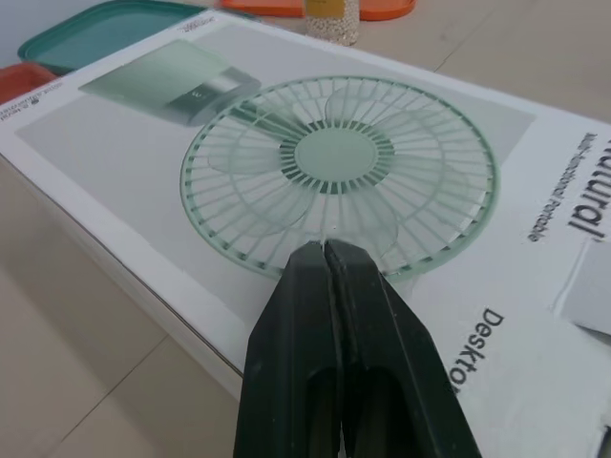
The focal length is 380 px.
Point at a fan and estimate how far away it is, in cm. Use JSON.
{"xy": [369, 162], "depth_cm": 12.9}
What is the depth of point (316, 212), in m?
0.118
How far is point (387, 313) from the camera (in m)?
0.067
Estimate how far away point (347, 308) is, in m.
0.066
